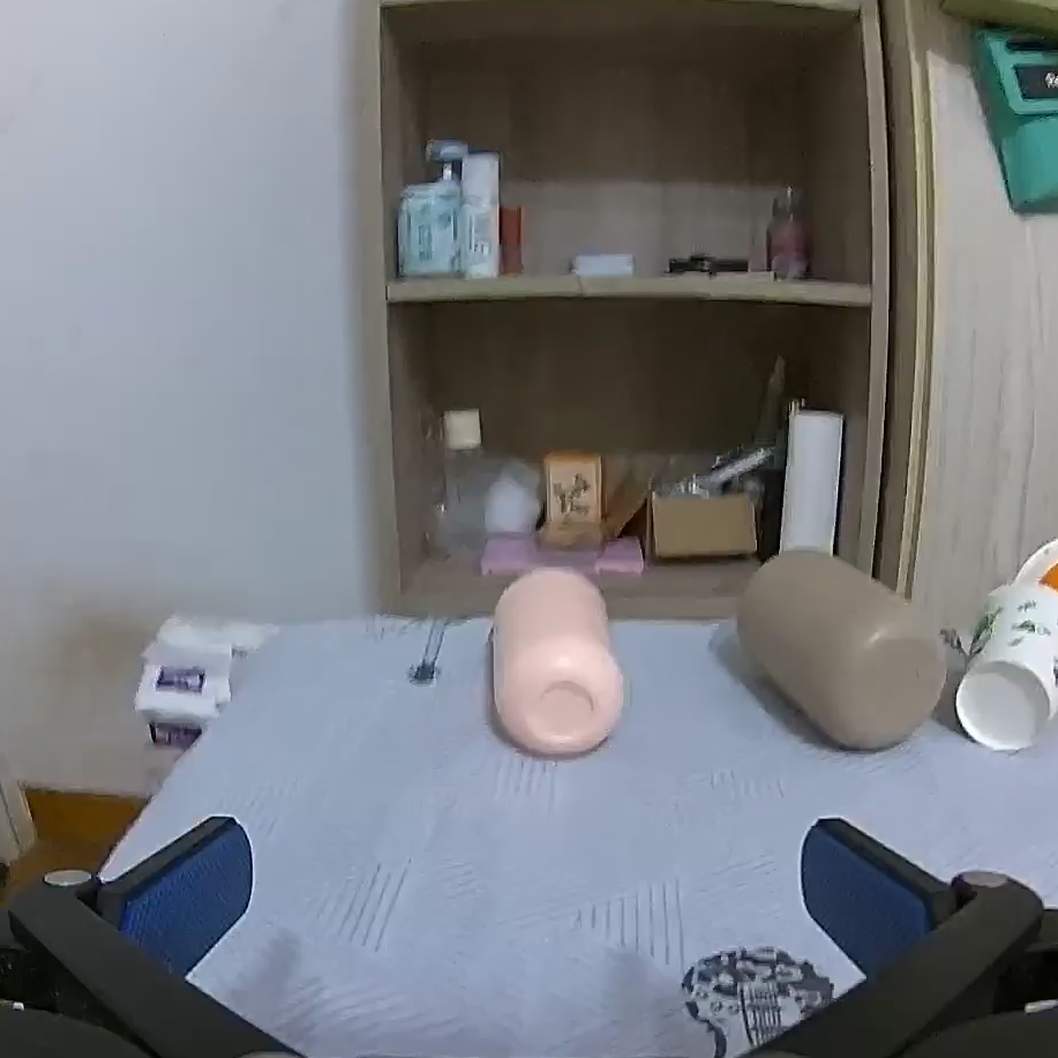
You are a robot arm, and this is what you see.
Q1. Would the white cup at <1028, 654> be on the right or left hand side of a person facing the camera head-on?
A1. left

Q2. If I stand where the camera is, which way do I move my hand to go from the pink cup at <554, 665> to the white cup at <1028, 654>, right or left?
A2. right

